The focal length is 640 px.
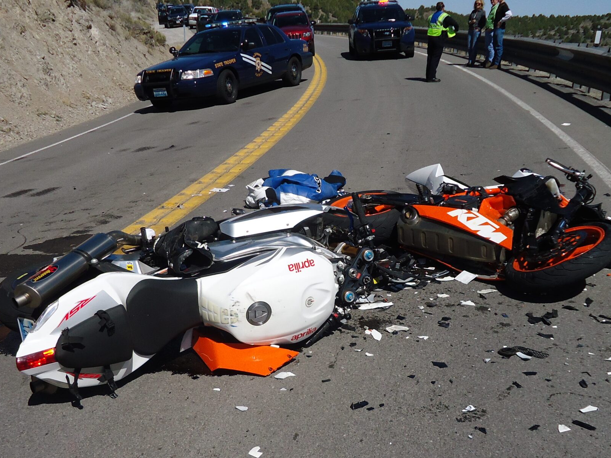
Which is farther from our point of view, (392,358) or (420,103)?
(420,103)

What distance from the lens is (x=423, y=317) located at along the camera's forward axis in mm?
4381

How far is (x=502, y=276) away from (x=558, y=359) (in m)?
0.98

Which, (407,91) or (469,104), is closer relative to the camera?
(469,104)

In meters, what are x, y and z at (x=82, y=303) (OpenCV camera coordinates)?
(-1.19, 0.40, 3.41)

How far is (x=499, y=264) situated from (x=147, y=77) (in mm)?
12467

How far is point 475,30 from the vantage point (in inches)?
824

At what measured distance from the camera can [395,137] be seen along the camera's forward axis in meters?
10.3

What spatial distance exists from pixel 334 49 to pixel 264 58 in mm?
15967

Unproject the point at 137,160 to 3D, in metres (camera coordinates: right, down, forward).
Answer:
(-2.71, -1.11, 10.24)

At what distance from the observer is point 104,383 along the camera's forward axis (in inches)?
141

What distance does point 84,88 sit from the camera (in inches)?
770

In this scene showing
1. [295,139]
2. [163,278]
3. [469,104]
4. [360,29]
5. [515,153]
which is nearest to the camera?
[163,278]

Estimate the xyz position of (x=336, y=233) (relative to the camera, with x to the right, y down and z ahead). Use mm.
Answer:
(222, 33, 4698)

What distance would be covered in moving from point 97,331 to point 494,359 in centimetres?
225

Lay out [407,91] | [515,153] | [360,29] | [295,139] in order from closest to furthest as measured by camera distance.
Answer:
1. [515,153]
2. [295,139]
3. [407,91]
4. [360,29]

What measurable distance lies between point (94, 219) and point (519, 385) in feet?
16.3

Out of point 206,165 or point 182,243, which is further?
point 206,165

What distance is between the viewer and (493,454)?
3015 millimetres

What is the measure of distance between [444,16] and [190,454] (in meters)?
15.8

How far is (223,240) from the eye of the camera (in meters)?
4.13

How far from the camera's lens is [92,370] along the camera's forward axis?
3464 mm

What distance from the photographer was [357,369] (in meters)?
3.80
